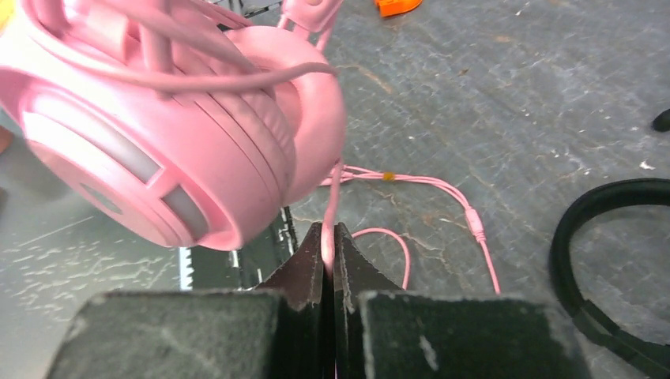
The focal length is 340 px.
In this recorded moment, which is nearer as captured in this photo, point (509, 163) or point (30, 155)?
point (509, 163)

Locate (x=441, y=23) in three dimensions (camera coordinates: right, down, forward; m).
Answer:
(0.157, -0.243, 0.493)

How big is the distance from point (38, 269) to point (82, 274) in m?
0.07

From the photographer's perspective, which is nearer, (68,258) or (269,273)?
(269,273)

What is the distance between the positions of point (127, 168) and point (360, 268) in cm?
7.5

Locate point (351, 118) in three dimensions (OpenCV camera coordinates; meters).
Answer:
(0.024, -0.092, 0.436)

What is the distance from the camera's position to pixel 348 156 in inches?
16.02

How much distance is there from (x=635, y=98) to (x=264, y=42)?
409mm

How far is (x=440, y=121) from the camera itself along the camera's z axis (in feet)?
1.33

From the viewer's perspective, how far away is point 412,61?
466 millimetres

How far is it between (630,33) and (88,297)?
0.71 m

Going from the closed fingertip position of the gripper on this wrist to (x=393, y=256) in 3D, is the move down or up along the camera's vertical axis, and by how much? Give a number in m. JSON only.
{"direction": "down", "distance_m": 0.048}

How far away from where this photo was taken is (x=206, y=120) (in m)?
0.10

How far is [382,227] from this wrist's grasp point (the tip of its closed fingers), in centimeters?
21.2

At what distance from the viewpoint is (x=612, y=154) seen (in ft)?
1.12

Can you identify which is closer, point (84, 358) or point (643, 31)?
point (84, 358)

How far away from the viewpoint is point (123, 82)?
0.309 feet

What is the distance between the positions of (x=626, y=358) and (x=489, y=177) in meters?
0.18

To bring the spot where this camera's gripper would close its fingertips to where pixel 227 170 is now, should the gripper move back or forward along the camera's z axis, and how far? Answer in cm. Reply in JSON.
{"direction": "back", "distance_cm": 4.2}

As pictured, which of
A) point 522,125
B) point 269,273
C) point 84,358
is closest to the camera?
point 84,358

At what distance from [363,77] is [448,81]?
112 millimetres

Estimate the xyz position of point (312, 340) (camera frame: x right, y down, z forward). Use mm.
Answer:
(-3, 22, 50)

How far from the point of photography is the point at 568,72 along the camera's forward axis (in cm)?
40.3

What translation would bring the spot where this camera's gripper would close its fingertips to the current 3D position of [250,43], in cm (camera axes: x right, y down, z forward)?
(-4.4, -9.8, 3.8)

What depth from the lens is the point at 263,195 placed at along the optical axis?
120 millimetres

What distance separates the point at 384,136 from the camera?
1.348 ft

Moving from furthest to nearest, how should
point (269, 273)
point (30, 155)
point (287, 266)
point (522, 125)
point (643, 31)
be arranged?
point (30, 155)
point (643, 31)
point (522, 125)
point (269, 273)
point (287, 266)
